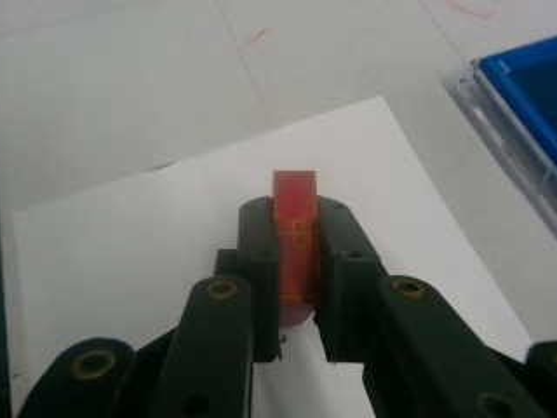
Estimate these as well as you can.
1. How far from the camera would you say pixel x=484, y=321 is?
(a) 198 mm
(b) 498 mm
(c) 125 mm
(d) 314 mm
c
2. What's the distance from my viewpoint to the white paper sheet at x=150, y=235?
(a) 131 mm
(b) 186 mm
a
3. How much more depth does pixel x=131, y=335 have than the small red block at x=295, y=229?
(a) 22 mm
(b) 6 mm
(c) 11 mm
(d) 43 mm
a
4. Which is the closer of the two, pixel x=40, y=248 or pixel x=448, y=51?
(a) pixel x=448, y=51
(b) pixel x=40, y=248
b
5. Distance of pixel x=301, y=293 from camera < 120 mm?
(a) No
(b) Yes
b
6. Pixel x=449, y=152 or pixel x=441, y=342, farther from camera?
(a) pixel x=441, y=342
(b) pixel x=449, y=152
b
